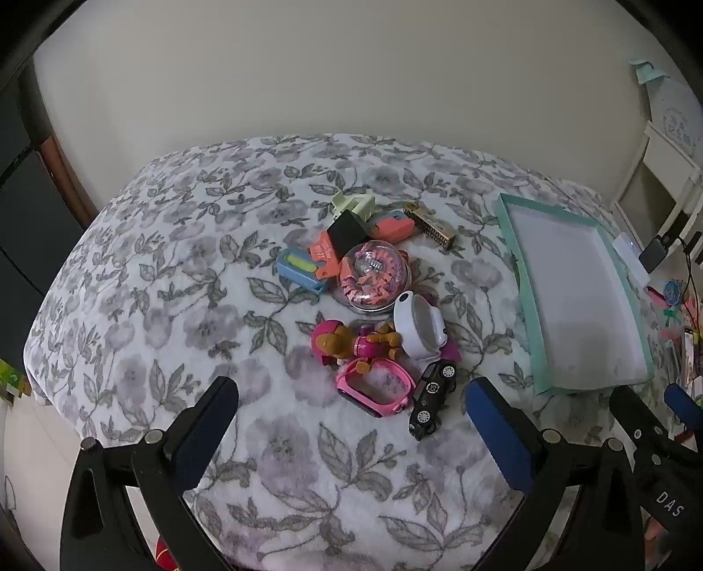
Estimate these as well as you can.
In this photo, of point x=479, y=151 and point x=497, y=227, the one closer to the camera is point x=497, y=227.
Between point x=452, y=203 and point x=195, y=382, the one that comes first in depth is point x=195, y=382.
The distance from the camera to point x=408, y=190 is 15 inches.
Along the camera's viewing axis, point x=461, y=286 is 11 inches out.
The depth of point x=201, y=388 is 9 inches.
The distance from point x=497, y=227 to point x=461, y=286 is 5 inches.
